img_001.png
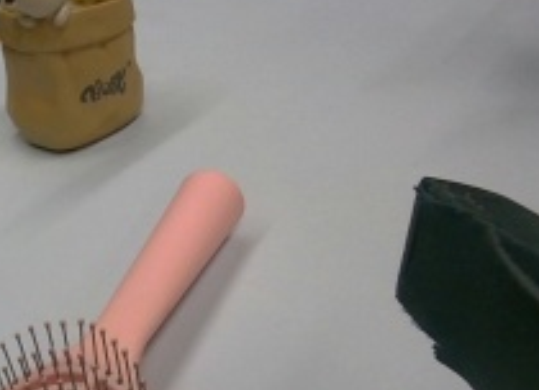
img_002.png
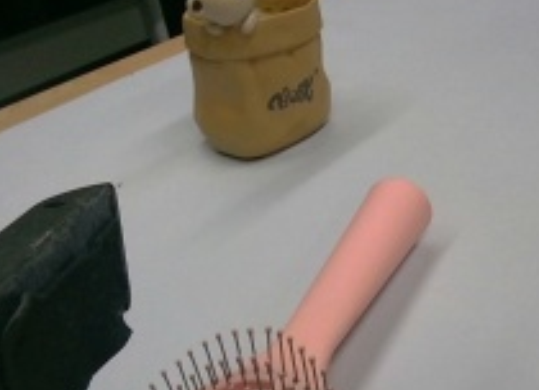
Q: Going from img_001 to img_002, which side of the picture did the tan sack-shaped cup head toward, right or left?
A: right
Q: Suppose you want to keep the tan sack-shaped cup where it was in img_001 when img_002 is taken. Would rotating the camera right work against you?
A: no
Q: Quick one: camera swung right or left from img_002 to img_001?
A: right
